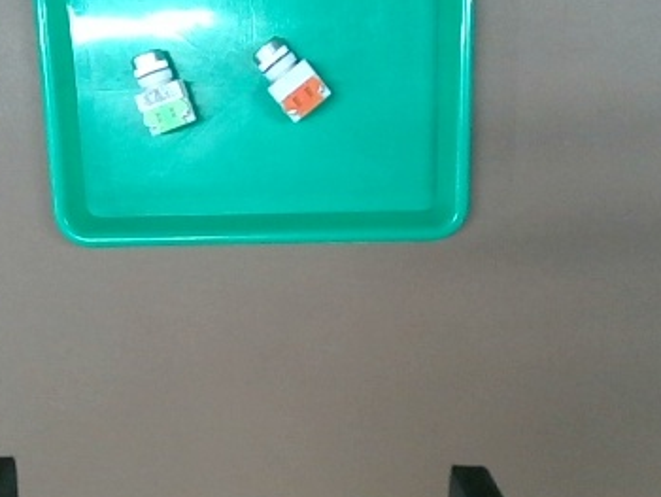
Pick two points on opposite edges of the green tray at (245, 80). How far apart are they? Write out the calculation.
Real size ≈ 33.7 cm
Endpoints: (45, 88), (471, 71)
Apparent size = √((471 - 45)² + (88 - 71)²) = 426 px
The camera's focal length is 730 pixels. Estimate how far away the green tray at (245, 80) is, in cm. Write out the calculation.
Distance from the camera = focal length × real size / apparent size = 730 × 33.7 / 426 = 57.7 cm
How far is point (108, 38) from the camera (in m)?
0.591
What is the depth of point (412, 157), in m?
0.605
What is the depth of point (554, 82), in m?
0.590
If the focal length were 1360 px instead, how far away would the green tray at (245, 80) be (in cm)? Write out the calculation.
Distance from the camera = focal length × real size / apparent size = 1360 × 33.7 / 426 = 107.6 cm
